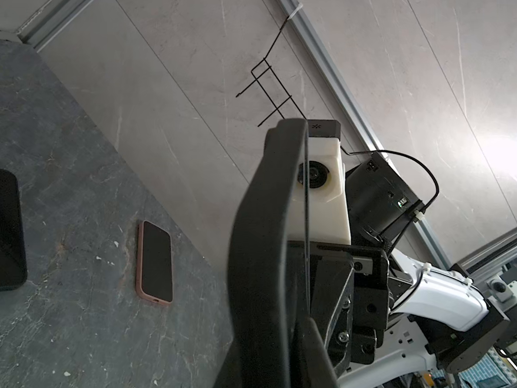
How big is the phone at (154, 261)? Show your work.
Actual size ≈ 14.9 cm
Edges: (154, 224), (154, 301)
Apparent size = 301 − 224 = 77 px
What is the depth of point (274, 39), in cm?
64.0
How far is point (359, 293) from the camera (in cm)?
19.8
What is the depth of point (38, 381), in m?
0.296
